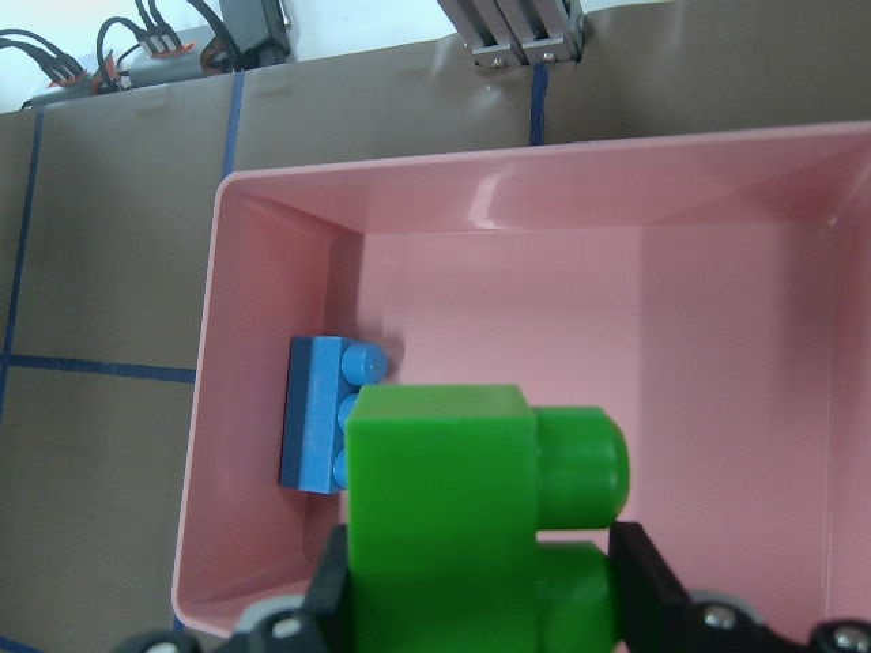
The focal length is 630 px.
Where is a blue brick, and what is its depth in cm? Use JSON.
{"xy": [328, 370], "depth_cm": 39.1}
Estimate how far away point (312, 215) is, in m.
0.40
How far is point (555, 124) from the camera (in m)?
0.39
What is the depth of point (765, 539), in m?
0.32
